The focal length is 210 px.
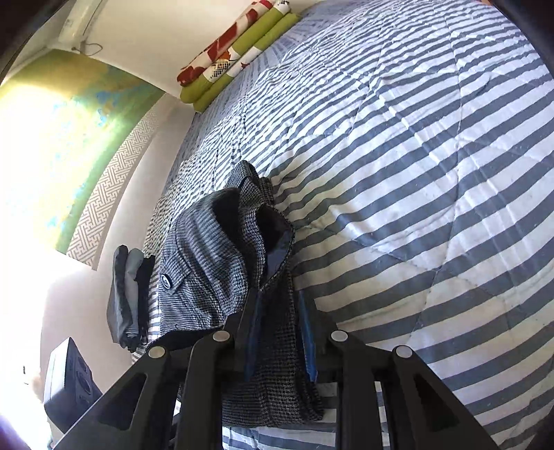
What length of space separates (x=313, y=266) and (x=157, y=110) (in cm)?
149.2

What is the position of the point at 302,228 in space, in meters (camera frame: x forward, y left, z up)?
(0.180, -0.021, 0.010)

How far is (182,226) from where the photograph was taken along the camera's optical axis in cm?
16.8

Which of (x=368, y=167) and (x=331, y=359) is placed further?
(x=368, y=167)

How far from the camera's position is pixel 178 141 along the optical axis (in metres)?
1.147

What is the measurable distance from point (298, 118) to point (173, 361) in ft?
0.898

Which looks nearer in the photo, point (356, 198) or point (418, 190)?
point (418, 190)

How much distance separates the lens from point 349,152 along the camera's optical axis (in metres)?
0.165

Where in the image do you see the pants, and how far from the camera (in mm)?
(221, 263), 144 mm

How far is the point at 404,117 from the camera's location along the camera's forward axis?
0.423 ft

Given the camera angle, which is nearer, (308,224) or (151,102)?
(308,224)

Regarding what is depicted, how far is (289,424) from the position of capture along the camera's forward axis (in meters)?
0.095

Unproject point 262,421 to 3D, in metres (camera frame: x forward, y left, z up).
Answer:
(0.101, 0.010, -0.116)

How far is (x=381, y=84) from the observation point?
0.152 m

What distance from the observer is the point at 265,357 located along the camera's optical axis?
4.67 inches

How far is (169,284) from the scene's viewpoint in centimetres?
15.6

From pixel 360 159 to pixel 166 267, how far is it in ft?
0.599

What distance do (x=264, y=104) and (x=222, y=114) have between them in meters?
0.362
